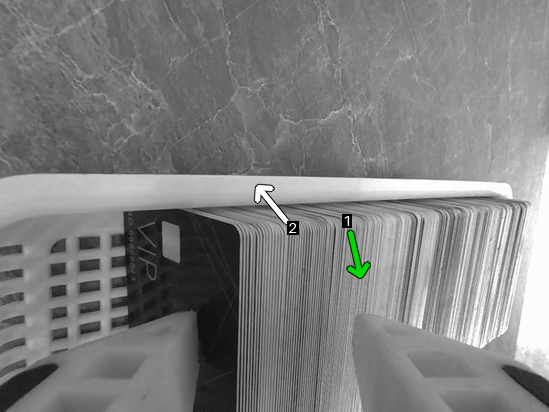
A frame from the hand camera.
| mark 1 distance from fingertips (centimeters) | 3.1 |
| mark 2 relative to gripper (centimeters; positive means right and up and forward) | -0.6, 3.4, 2.0 |
